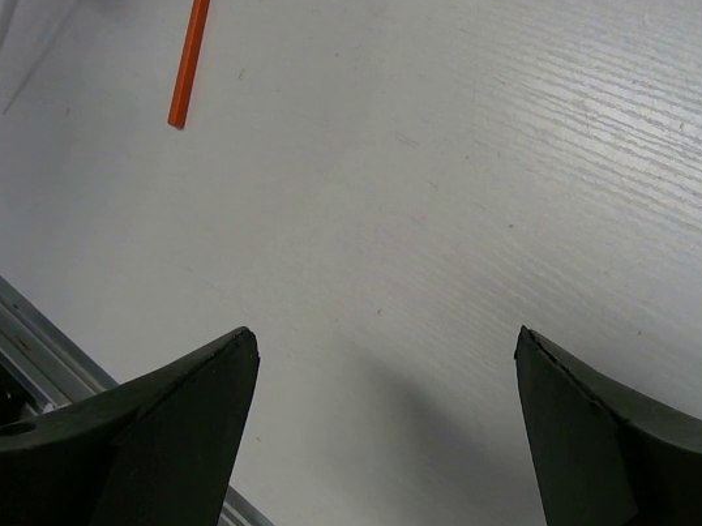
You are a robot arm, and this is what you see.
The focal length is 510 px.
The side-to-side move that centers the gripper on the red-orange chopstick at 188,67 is 11.3 centimetres left.
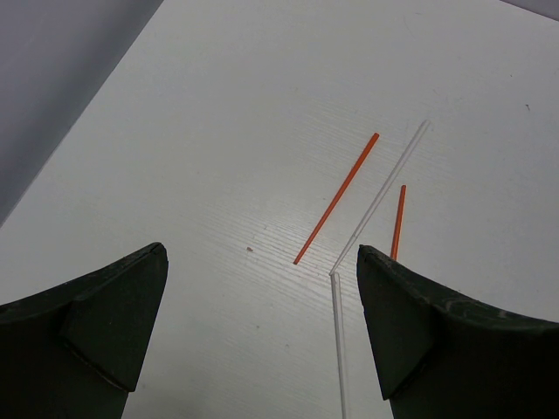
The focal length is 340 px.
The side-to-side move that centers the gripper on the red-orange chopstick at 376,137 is 12.8 centimetres right.
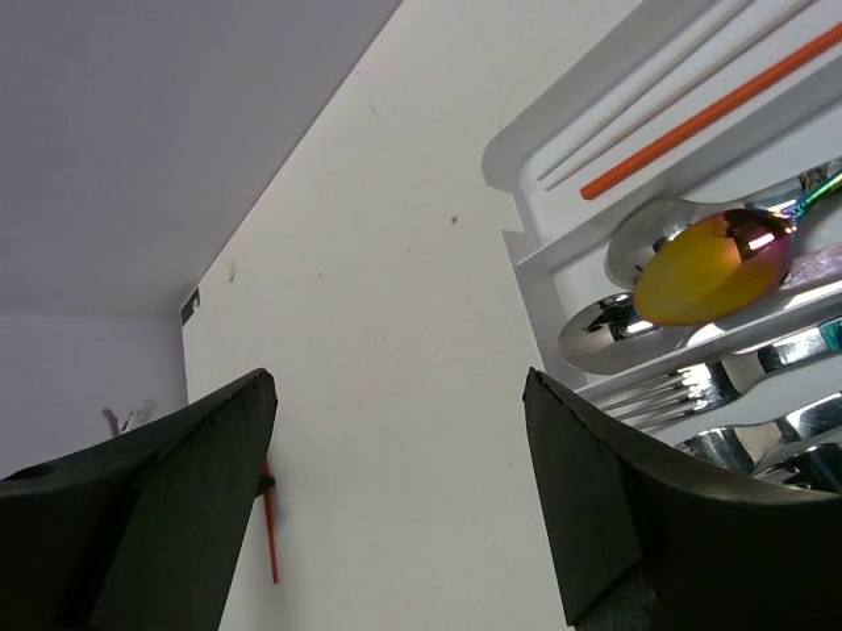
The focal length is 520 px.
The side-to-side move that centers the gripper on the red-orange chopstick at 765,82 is 16.0 centimetres right.
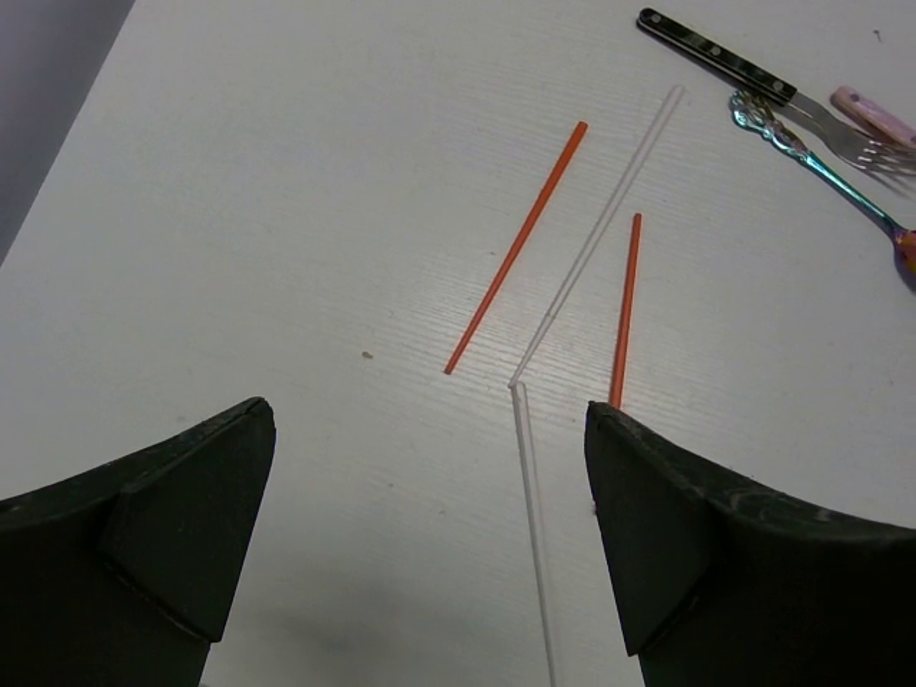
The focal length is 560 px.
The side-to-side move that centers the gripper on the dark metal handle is 21.6 centimetres right.
